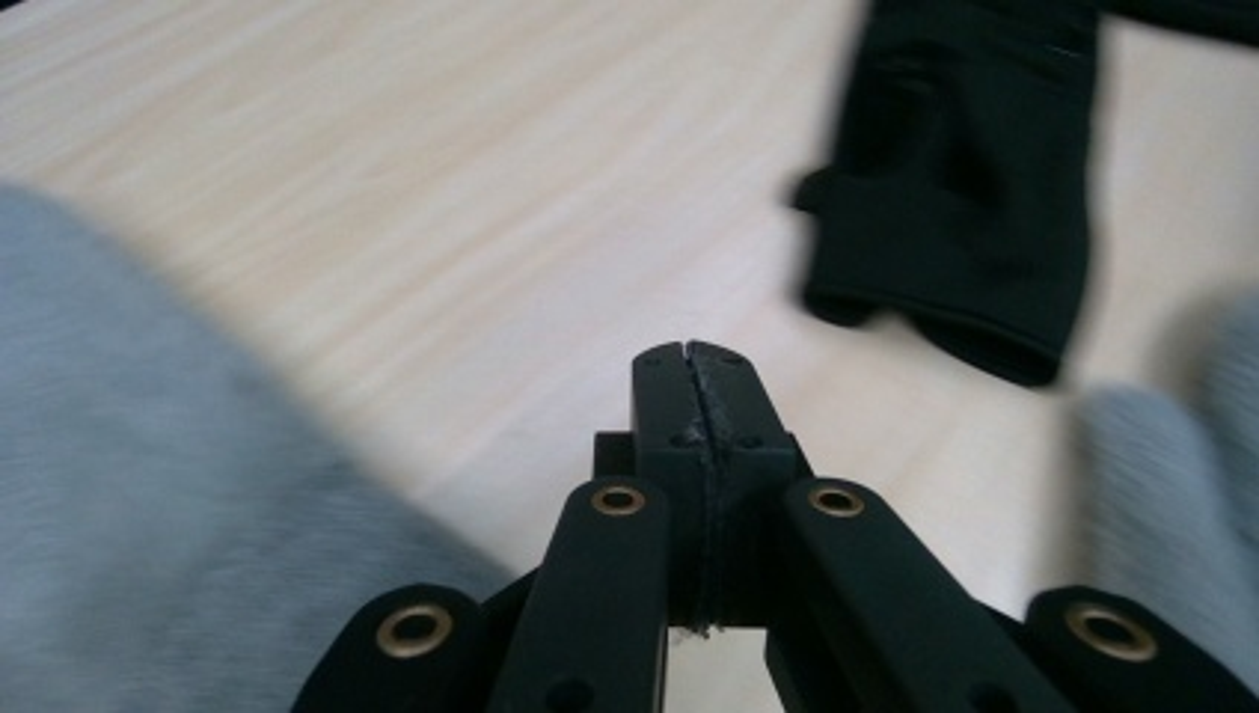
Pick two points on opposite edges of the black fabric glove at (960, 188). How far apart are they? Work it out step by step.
Physical size ≈ 9.0 cm
Edges: (806, 181), (1085, 194)
Apparent size = √((1085 − 806)² + (194 − 181)²) = 279 px
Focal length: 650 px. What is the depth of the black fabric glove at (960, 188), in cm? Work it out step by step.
Distance = focal length × physical size / apparent size = 650 × 9.0 / 279 = 21.0 cm
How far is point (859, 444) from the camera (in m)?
0.188
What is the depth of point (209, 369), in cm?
19.6
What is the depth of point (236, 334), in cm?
20.1
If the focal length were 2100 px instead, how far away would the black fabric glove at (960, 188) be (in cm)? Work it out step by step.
Distance = focal length × physical size / apparent size = 2100 × 9.0 / 279 = 67.7 cm
